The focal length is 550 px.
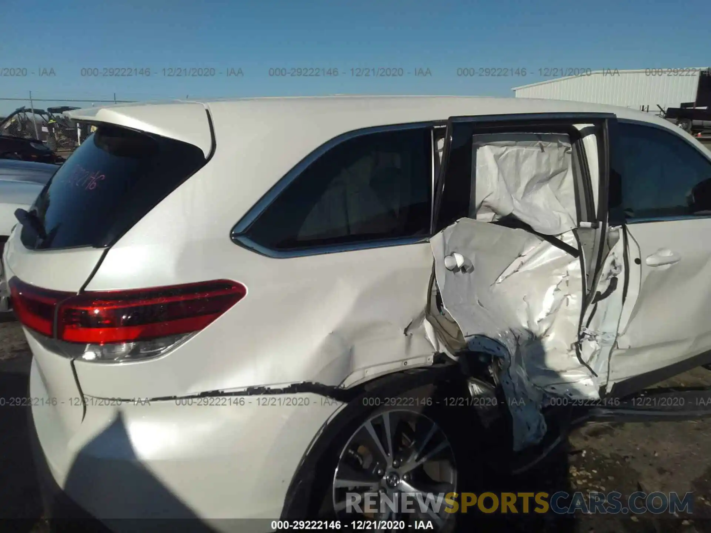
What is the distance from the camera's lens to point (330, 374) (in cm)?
201

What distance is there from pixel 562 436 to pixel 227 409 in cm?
168

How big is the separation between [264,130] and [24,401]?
9.55ft

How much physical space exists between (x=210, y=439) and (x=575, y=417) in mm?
1838

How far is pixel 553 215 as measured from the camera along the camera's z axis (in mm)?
2744

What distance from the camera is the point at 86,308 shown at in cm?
174

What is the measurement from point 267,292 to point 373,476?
91 centimetres

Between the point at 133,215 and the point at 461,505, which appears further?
the point at 461,505

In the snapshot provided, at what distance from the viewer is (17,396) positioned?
3650 millimetres

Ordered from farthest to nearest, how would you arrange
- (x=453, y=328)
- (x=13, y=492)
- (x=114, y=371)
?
1. (x=13, y=492)
2. (x=453, y=328)
3. (x=114, y=371)

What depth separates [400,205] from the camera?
2.30m

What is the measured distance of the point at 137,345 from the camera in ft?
5.79

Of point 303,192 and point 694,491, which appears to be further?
point 694,491

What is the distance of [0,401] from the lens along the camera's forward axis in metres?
3.56

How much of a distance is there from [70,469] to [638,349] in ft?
8.97

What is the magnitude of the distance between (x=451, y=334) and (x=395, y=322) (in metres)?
0.29

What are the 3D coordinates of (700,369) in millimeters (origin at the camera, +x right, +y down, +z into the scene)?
(2537, 760, 4012)

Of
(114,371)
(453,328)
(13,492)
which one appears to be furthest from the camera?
(13,492)

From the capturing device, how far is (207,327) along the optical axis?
1804 millimetres

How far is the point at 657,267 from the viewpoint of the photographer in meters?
2.84

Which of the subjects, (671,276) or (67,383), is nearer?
(67,383)

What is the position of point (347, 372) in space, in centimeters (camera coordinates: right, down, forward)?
(-3, 40, 206)

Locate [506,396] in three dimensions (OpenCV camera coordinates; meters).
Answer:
(0.67, 0.58, 2.41)
